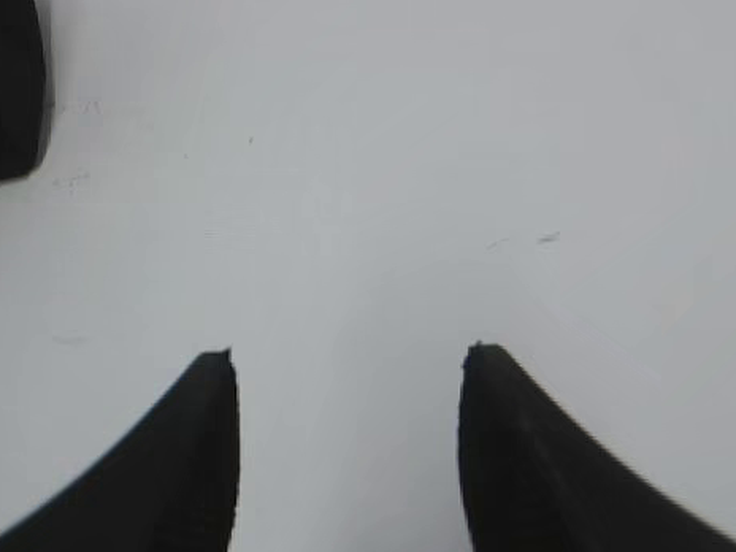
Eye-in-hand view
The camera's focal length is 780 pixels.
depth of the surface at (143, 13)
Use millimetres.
Approximately 468 millimetres.
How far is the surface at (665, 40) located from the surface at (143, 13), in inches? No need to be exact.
That's roughly 12 inches.
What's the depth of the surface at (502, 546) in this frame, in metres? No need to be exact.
It's 0.10 metres away.
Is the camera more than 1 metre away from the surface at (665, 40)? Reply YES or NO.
NO
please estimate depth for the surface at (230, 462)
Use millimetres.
Close to 111 millimetres.
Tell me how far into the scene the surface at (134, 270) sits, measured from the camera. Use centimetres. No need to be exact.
Somewhere near 38 centimetres.
